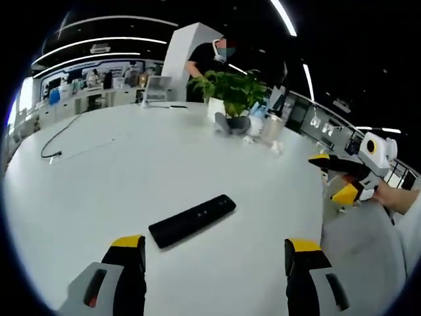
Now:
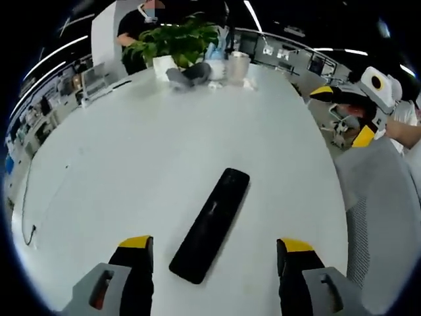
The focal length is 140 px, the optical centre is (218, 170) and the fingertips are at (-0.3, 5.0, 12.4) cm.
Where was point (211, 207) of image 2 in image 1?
[202, 212]
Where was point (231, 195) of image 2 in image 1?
[216, 210]
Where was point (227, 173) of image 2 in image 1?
[223, 198]
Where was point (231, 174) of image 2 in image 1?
[226, 200]
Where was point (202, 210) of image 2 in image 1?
[190, 210]
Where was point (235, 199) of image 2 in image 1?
[216, 214]
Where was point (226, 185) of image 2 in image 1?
[220, 205]
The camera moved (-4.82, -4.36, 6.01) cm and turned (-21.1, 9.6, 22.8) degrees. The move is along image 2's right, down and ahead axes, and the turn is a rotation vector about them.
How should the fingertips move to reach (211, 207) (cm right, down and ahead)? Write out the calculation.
In image 1: (202, 212)
Lens distortion: small
With the camera's turn undone = (202, 212) rotated by (21.1, -9.6, -22.8) degrees = (187, 168)
Disparity in y = 168 - 207 = -39 px
Pixels from centre = 168 - 170 = -2 px
Depth = (focal length * move down - pixels from centre * move ahead) / disparity = (140 * (-4.36) - (-2) * 6.01) / (-39) = (-610.4 - (-12.02)) / (-39) = -598.38 / (-39) = 15.3 cm
Right of the camera = (x - centre x) * depth / focal length = (211 - 218) * 15.3 / 140 = -0.8 cm
Down from the camera = (y - centre y) * depth / focal length = (207 - 170) * 15.3 / 140 = 4.0 cm
From the fingertips = (right, down, depth) - fingertips = (-0.8, 4.0, 15.3) - (-0.3, 5.0, 12.4) = (-0.5, -1.0, 2.9) cm
If I closed now, would that point be between the fingertips? no
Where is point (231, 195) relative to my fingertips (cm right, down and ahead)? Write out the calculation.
In image 1: (216, 210)
Lens distortion: small
With the camera's turn undone = (216, 210) rotated by (21.1, -9.6, -22.8) degrees = (198, 161)
Disparity in y = 161 - 195 = -34 px
Pixels from centre = 161 - 170 = -9 px
Depth = (focal length * move down - pixels from centre * move ahead) / disparity = (140 * (-4.36) - (-9) * 6.01) / (-34) = (-610.4 - (-54.09)) / (-34) = -556.31 / (-34) = 16.4 cm
Right of the camera = (x - centre x) * depth / focal length = (231 - 218) * 16.4 / 140 = 1.5 cm
Down from the camera = (y - centre y) * depth / focal length = (195 - 170) * 16.4 / 140 = 2.9 cm
From the fingertips = (right, down, depth) - fingertips = (1.5, 2.9, 16.4) - (-0.3, 5.0, 12.4) = (1.8, -2.1, 4.0) cm
If I closed now, would that point be between the fingertips? no
